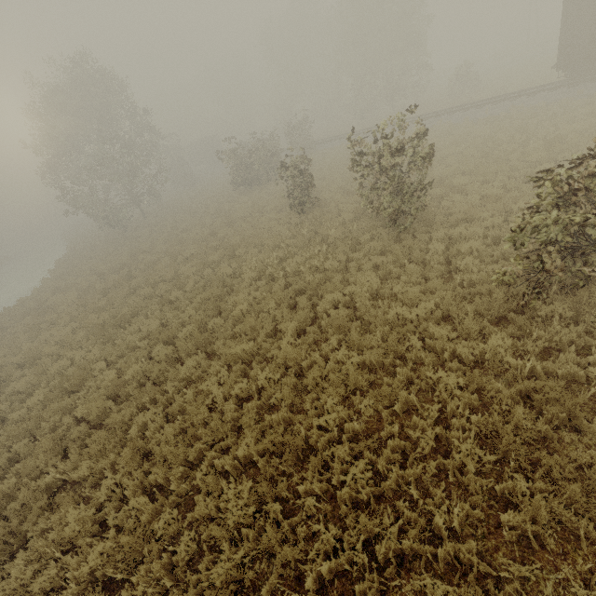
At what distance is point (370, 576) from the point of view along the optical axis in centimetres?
396

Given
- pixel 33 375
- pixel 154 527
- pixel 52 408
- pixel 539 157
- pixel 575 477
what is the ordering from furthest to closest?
pixel 539 157 → pixel 33 375 → pixel 52 408 → pixel 154 527 → pixel 575 477

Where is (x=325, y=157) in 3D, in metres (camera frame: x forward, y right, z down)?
(27.00, 2.49, -12.70)

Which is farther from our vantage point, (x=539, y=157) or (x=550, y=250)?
(x=539, y=157)

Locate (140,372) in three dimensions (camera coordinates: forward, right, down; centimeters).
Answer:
(927, -491, 233)

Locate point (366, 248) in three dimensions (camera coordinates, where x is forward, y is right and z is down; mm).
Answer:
(10914, 2507, -1825)

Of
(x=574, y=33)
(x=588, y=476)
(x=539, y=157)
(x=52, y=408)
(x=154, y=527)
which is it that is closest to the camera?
(x=588, y=476)

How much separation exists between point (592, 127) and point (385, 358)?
15454mm

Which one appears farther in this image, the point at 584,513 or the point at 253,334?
the point at 253,334

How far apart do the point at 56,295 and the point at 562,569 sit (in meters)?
26.6

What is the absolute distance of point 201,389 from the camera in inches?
327

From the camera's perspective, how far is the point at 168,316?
1158cm

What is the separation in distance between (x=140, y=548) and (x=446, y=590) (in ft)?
16.1

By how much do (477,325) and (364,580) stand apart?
5.10m

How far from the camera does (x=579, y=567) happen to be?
350 cm

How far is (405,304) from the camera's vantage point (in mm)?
8305

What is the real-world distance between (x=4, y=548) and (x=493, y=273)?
12.4m

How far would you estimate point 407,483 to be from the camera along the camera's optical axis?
484 cm

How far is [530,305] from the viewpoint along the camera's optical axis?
21.1ft

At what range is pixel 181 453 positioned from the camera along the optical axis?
20.7 ft

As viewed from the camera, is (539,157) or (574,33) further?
(574,33)
